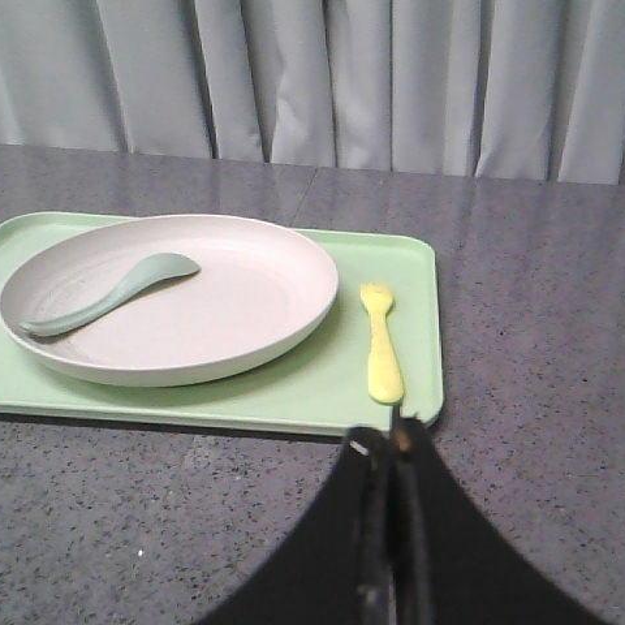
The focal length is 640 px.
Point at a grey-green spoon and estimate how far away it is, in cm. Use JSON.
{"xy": [166, 266], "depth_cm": 50.1}
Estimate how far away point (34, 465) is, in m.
0.337
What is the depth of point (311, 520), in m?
0.081
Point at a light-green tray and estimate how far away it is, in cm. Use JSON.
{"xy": [310, 391], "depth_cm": 39.8}
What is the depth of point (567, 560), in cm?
30.0
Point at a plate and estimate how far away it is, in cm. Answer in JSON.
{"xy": [264, 287], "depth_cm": 51.0}
